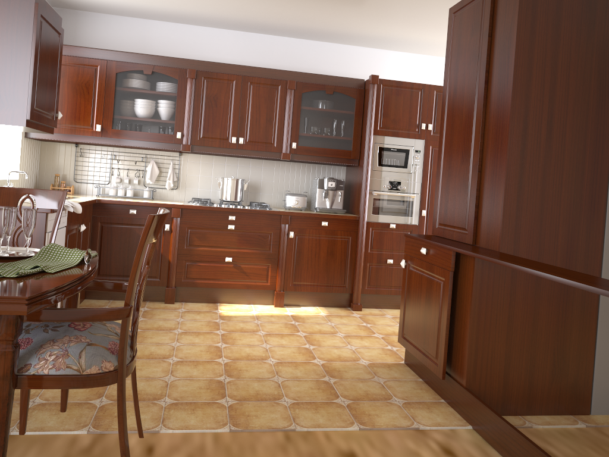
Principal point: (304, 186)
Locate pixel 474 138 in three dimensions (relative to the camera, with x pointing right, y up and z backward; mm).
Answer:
(915, 259, -2835)

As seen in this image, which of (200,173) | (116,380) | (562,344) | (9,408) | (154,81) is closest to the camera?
(9,408)

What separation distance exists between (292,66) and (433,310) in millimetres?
3017

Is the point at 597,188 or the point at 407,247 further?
the point at 407,247

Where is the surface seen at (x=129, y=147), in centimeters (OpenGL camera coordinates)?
(-149, 33, -450)

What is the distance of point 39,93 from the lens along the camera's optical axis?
121 inches

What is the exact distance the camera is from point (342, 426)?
231 cm

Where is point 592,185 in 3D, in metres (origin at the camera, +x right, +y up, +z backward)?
(1.44, 0.01, -2.63)

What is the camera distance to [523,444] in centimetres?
204

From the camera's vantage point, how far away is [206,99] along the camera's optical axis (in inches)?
175

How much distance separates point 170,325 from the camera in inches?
145

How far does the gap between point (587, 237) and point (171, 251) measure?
9.88 feet

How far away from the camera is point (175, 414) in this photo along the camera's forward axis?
231 centimetres

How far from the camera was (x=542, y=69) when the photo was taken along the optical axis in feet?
8.41

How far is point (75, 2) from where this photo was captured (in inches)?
176

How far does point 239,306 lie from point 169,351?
4.16ft

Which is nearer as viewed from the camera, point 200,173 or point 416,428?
point 416,428

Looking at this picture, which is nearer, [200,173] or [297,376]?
[297,376]

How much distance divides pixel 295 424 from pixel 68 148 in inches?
136

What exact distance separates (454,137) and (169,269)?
2.51 metres

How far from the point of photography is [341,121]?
4.68 m

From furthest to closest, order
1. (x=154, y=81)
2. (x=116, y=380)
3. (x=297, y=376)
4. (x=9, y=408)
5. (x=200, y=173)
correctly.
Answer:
1. (x=200, y=173)
2. (x=154, y=81)
3. (x=297, y=376)
4. (x=116, y=380)
5. (x=9, y=408)

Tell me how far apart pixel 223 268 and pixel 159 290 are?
0.55m
